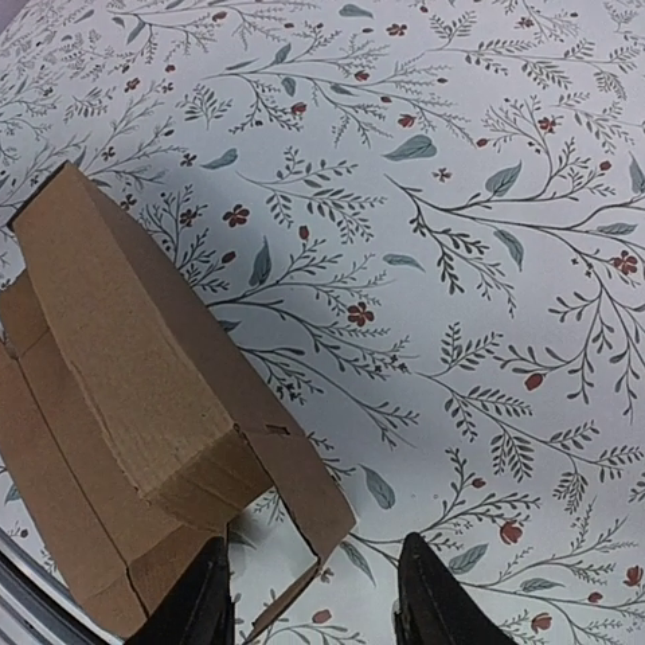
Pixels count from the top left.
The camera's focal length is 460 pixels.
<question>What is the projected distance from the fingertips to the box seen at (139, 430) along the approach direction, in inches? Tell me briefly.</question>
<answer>Around 2.6 in to go.</answer>
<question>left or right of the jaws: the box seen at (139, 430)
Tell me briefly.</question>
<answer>Looks like left.</answer>
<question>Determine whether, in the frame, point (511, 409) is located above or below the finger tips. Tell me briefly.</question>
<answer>Point (511, 409) appears above the finger tips in the frame.</answer>
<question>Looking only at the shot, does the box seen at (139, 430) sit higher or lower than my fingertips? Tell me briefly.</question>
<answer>The box seen at (139, 430) is higher in the shot.</answer>
